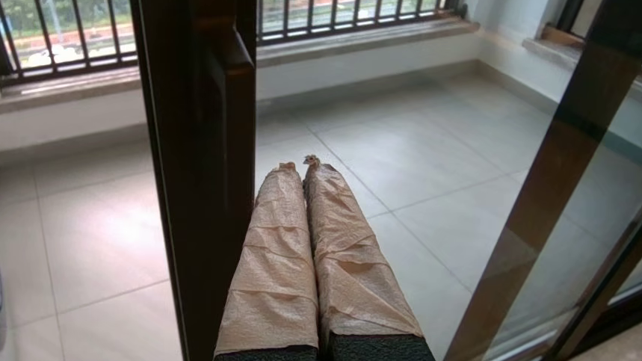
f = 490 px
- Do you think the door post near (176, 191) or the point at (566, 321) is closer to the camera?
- the door post near (176, 191)
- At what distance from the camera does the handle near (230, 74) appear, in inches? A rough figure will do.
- approximately 13 inches
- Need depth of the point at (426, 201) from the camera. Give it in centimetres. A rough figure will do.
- approximately 208 centimetres
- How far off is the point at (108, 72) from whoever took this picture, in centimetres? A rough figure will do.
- approximately 217 centimetres
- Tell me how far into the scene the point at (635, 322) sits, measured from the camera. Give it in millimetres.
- approximately 1507 millimetres
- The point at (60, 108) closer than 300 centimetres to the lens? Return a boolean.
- true
